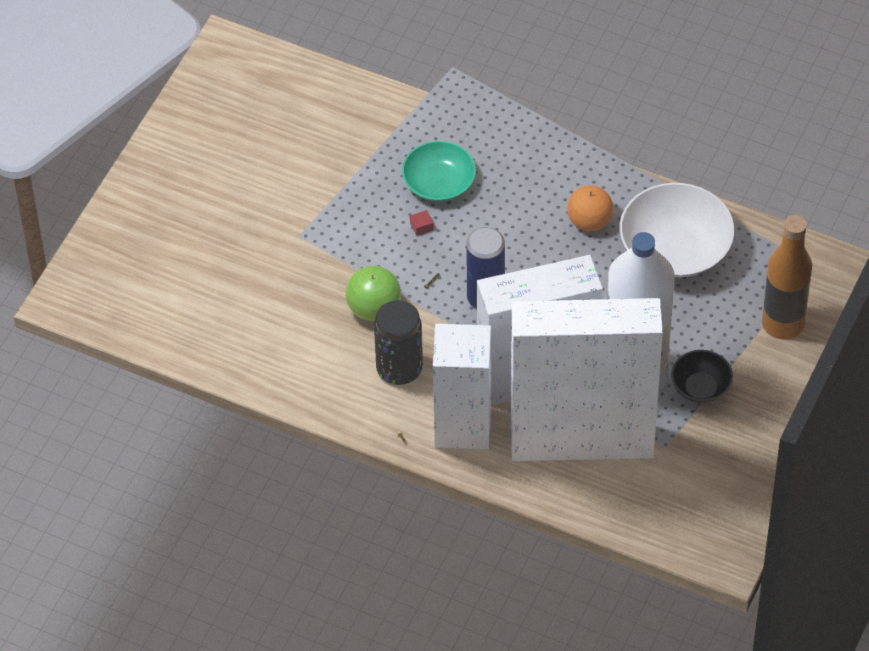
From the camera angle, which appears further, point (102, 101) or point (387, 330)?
point (102, 101)

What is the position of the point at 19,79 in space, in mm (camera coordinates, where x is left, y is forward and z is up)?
(686, 5710, 408)

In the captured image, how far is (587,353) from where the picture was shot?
4483 millimetres

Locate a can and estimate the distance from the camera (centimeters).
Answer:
(483, 258), 473.0 centimeters

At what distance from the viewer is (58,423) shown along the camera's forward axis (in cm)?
587.1

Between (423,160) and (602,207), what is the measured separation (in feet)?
0.933

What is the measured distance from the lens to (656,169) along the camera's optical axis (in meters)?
6.163

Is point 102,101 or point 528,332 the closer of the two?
point 528,332

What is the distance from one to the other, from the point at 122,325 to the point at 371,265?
359 millimetres

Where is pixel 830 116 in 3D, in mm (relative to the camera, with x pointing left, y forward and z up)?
(-714, 6227, 377)

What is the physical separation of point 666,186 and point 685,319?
20.4cm

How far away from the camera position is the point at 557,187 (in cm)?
495.9

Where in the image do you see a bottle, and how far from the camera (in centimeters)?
(787, 283), 469.3 centimeters

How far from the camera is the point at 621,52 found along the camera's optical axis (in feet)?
20.729

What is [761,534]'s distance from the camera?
4.624m

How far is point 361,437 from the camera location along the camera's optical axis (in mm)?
4720

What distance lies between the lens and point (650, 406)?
4589 mm

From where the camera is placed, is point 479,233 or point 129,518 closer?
point 479,233

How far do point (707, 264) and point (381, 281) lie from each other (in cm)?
46.4
